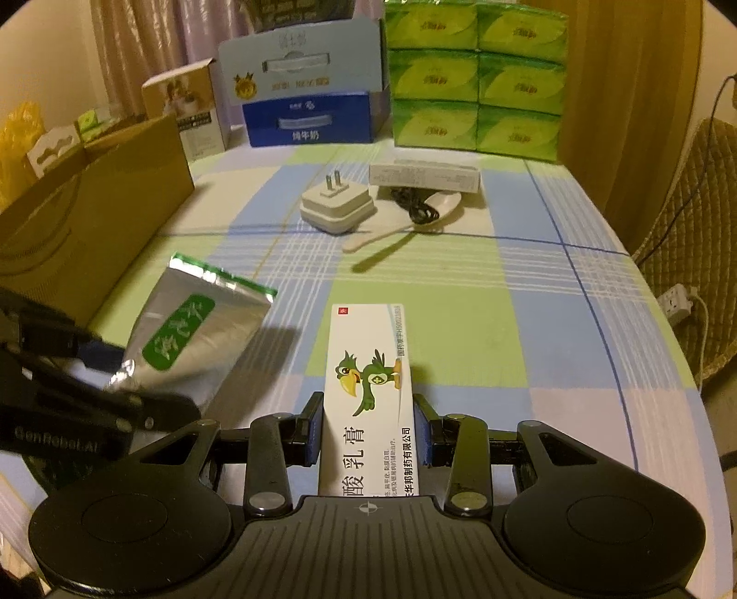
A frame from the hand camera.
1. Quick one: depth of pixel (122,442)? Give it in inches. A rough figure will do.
4 in
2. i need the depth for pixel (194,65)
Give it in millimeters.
449 mm
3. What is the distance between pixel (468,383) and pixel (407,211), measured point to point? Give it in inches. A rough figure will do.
9 in
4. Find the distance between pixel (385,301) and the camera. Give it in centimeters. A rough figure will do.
27 cm
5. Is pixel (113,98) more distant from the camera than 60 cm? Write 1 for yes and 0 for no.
1
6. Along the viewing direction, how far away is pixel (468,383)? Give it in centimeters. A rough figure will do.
21 cm
